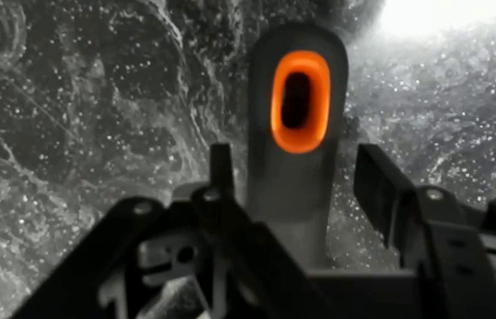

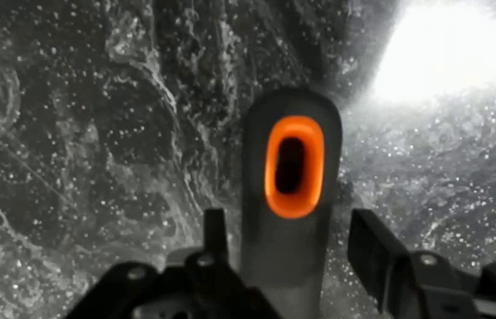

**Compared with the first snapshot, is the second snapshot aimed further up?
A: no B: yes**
B

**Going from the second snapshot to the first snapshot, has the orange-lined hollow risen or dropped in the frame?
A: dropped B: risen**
B

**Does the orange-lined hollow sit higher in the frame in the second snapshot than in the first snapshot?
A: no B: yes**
A

